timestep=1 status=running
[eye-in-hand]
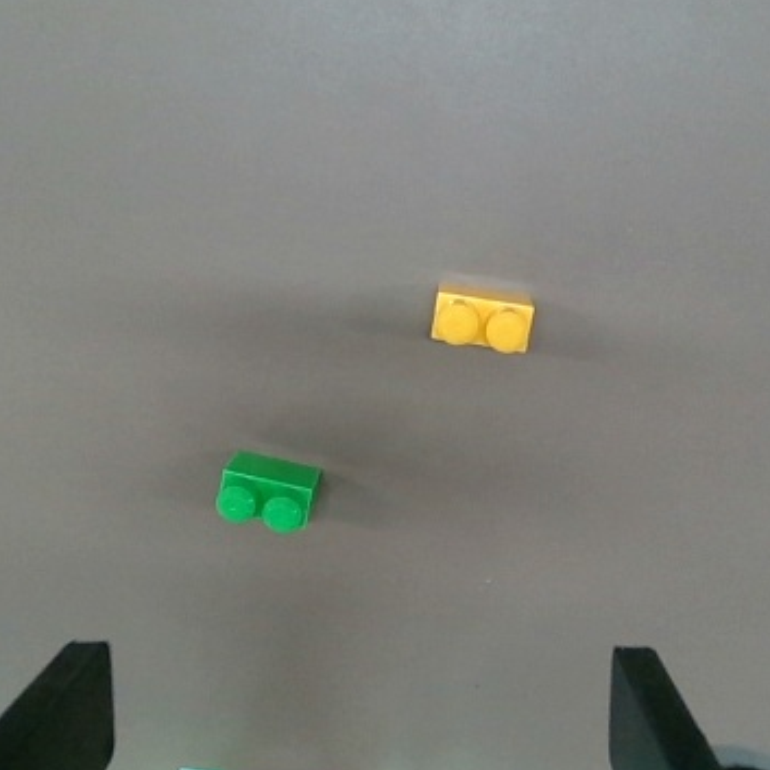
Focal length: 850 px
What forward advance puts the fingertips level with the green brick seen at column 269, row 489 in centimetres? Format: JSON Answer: {"estimate_cm": 41.6}
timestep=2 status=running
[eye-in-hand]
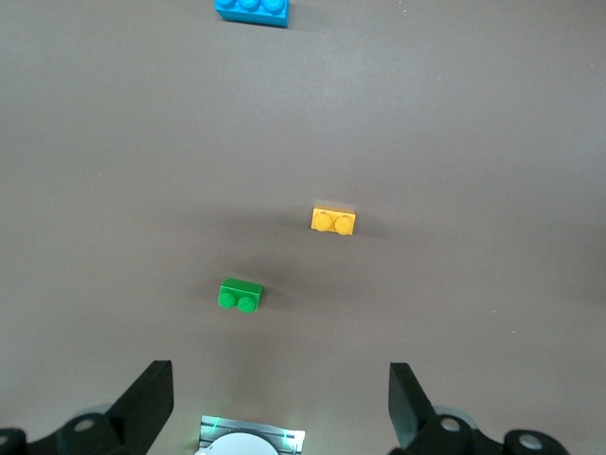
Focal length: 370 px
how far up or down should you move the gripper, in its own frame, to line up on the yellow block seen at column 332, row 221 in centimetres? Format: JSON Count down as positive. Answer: {"down_cm": -4.4}
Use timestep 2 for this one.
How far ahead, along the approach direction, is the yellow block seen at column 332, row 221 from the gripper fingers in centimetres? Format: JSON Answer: {"estimate_cm": 38.8}
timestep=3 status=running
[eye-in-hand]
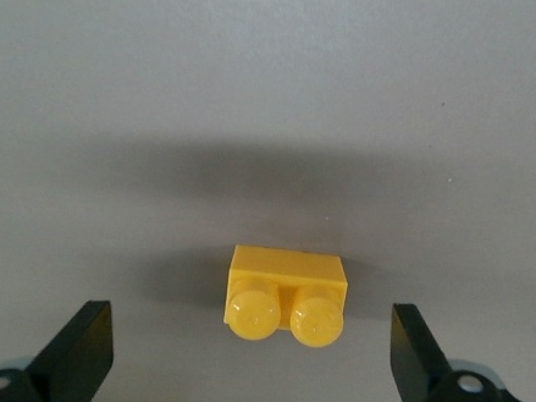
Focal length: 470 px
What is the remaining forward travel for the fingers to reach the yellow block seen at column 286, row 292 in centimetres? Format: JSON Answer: {"estimate_cm": 8.8}
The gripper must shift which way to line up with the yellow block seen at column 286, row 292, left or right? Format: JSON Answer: {"estimate": "right"}
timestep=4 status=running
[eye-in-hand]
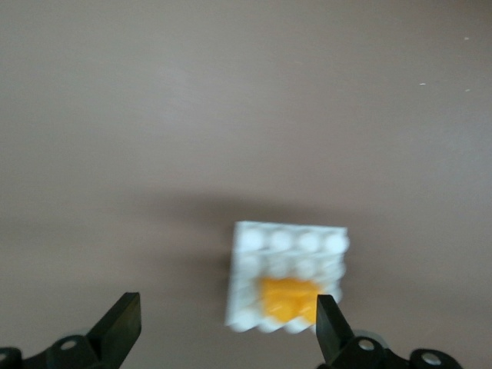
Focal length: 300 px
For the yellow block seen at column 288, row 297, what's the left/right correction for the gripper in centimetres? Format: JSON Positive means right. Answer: {"right_cm": 5.5}
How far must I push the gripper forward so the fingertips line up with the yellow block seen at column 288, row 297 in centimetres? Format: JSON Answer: {"estimate_cm": 16.4}
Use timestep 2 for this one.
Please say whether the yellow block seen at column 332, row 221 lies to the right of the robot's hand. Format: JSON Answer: {"estimate": true}
